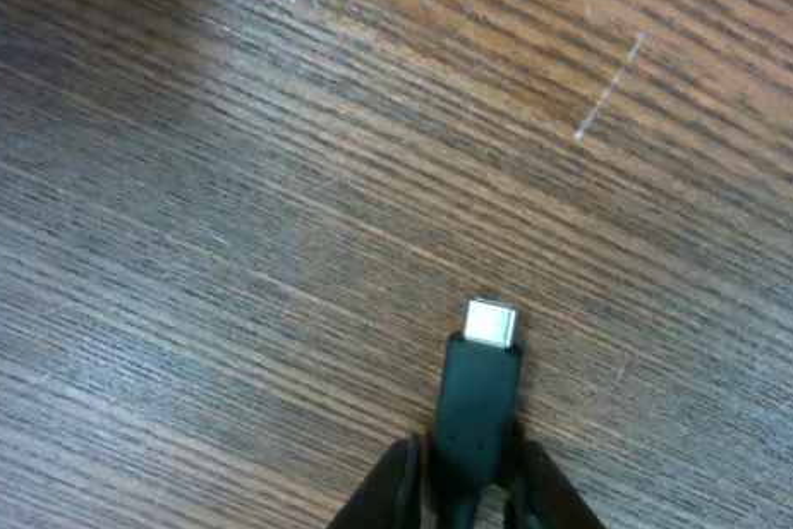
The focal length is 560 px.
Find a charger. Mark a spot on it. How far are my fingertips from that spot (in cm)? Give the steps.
Where the fingertips would meet: at (467, 467), depth ≈ 9.5 cm
Charger: at (479, 382), depth ≈ 9.0 cm
Forward = object depth - fingertip depth = 9.0 - 9.5 = -0.5 cm
Right of the fingertips ≈ 0.2 cm
Down from the fingertips ≈ -1.6 cm
Distance = √(forward² + right² + down²) = √((-0.5)² + 0.2² + (-1.6)²) = 1.7 cm
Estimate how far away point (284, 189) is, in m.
0.09
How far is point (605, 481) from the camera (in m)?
0.10
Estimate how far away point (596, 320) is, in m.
0.09
